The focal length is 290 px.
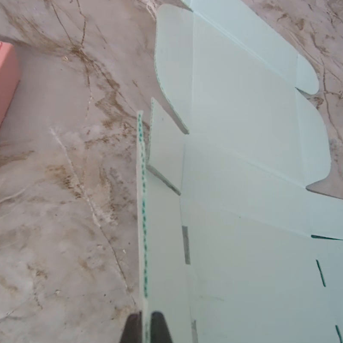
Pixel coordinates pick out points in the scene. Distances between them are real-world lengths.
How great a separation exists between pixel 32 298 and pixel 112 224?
72mm

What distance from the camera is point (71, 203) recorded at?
217mm

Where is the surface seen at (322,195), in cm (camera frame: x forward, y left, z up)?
(26.9, -13.1, -2.0)

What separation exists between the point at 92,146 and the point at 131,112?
47 mm

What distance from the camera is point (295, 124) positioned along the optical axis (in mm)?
278

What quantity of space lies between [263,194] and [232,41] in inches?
5.03

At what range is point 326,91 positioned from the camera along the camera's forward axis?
32.5 cm

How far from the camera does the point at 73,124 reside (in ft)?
0.777

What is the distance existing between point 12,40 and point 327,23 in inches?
13.91

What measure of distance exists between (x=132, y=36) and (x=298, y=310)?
0.260m

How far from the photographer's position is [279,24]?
340 mm

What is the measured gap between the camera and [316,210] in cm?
26.0

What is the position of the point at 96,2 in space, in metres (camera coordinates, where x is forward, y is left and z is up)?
(0.283, 0.077, 0.161)

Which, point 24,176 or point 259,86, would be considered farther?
point 259,86

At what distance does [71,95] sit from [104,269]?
0.140 metres

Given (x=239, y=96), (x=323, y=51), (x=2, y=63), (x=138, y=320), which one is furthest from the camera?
(x=323, y=51)

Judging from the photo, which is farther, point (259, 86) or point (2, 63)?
point (259, 86)

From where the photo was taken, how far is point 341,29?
0.365m

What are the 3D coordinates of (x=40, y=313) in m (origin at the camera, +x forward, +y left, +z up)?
(0.191, 0.090, -0.090)

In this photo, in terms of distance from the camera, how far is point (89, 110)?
0.805ft

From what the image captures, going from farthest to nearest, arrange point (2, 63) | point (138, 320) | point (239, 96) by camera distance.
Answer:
point (239, 96) > point (2, 63) > point (138, 320)

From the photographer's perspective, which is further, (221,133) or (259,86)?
(259,86)

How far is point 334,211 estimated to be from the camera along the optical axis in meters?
0.270
